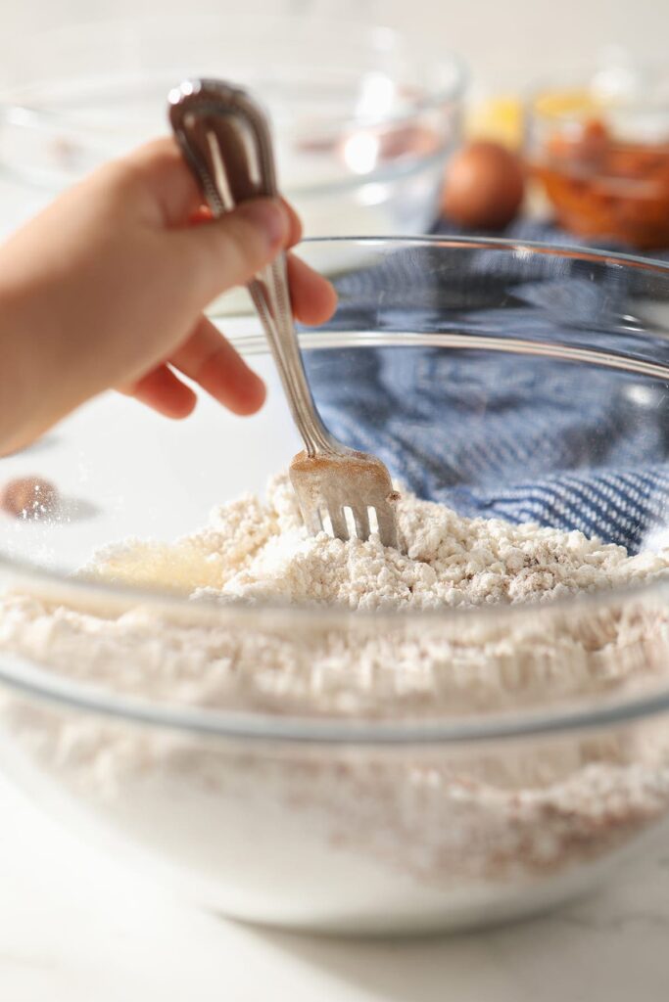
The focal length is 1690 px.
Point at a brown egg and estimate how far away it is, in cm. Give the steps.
Location: (484, 185)
Endpoints: (470, 225), (497, 142)
Apparent size = sqrt((497 - 470)**2 + (225 - 142)**2) = 87 px
Physical size ~ 5.1 cm
Depth = focal length * physical size / apparent size = 1690 * 5.1 / 87 = 99.1 cm
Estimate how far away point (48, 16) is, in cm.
127.7
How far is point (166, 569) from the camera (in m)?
0.56
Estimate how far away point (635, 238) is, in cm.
95.3
